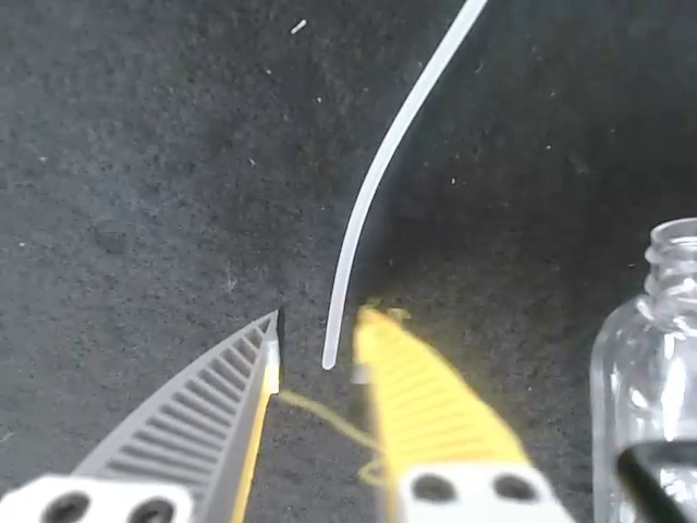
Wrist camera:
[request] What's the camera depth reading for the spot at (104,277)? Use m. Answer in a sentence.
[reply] The distance between the camera and the spot at (104,277) comes out to 0.140 metres.
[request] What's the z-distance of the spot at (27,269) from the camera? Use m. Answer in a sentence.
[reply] The spot at (27,269) has a depth from the camera of 0.143 metres.
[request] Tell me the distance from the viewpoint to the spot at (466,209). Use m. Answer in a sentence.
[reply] The spot at (466,209) sits 0.119 metres from the camera.
